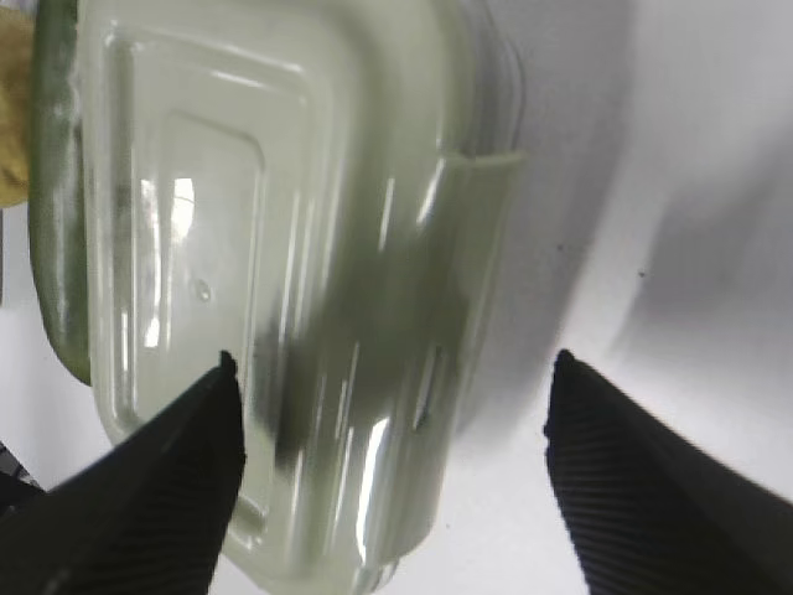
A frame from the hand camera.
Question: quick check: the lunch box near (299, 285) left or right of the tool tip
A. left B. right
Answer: A

